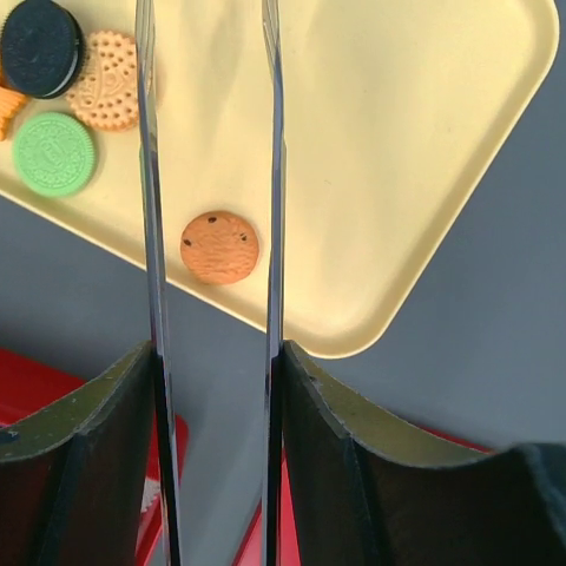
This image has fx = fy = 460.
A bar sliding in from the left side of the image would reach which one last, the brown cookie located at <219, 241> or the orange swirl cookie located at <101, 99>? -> The brown cookie
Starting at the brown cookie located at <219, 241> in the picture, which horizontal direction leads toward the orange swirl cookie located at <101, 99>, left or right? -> Left
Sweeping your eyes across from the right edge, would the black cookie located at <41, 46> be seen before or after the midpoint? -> After
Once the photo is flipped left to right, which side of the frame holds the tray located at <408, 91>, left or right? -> Left
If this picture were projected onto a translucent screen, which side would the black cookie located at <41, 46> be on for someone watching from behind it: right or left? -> Right
